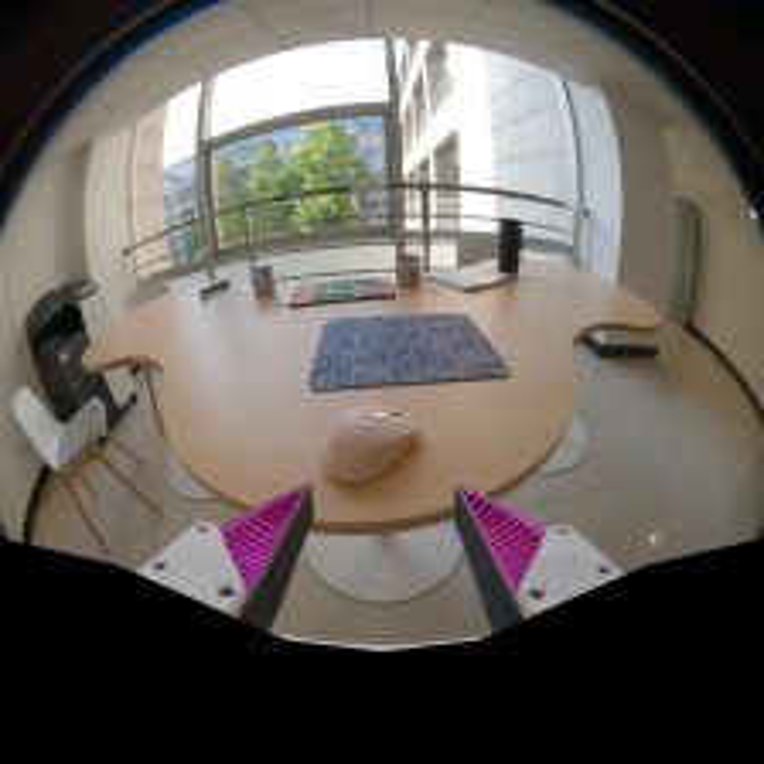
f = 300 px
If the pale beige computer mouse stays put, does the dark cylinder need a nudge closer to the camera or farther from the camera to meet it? closer
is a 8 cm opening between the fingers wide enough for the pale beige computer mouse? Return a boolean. true
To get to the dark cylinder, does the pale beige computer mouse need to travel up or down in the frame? up
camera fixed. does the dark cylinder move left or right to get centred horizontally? left
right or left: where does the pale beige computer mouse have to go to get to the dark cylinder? right
